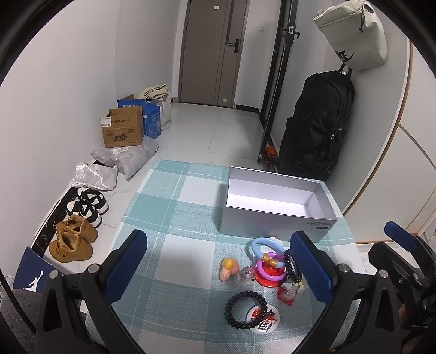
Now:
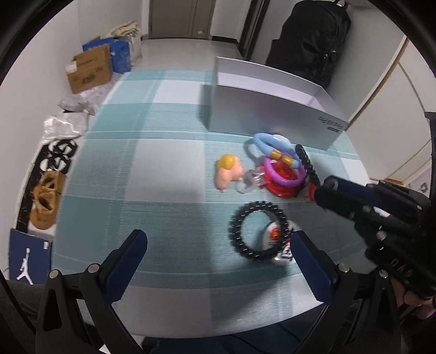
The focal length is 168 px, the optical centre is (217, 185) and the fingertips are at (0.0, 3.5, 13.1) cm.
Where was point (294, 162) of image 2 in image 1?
[279, 264]
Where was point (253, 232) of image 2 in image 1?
[240, 311]
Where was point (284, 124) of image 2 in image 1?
[279, 228]
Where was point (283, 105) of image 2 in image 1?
[277, 217]
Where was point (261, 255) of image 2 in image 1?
[243, 326]
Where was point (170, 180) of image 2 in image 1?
[187, 270]
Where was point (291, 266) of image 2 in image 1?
[267, 335]
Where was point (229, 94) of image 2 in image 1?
[234, 212]
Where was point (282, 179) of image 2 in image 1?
[268, 275]
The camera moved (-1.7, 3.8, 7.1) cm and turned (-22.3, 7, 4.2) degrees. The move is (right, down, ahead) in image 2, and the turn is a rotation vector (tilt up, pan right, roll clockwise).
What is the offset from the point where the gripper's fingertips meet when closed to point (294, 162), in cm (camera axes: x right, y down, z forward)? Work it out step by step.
Same point in image 1: (279, 264)
Lens distortion: too large to triangulate
Estimated depth ≈ 14.9 cm
Right of the camera ≈ 7.4 cm
Down from the camera ≈ -2.2 cm
Offset = (right, down, depth) - fingertips = (7.4, -2.2, 14.9) - (0.0, 3.5, 13.1) = (7.4, -5.7, 1.8) cm
Is that point where the fingertips would close? no
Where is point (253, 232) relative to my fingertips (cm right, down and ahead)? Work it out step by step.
Same point in image 1: (240, 311)
Lens distortion: too large to triangulate
Estimated depth ≈ 14.0 cm
Right of the camera ≈ 3.1 cm
Down from the camera ≈ 4.1 cm
Offset = (right, down, depth) - fingertips = (3.1, 4.1, 14.0) - (0.0, 3.5, 13.1) = (3.1, 0.6, 0.9) cm
Is that point where the fingertips would close? maybe
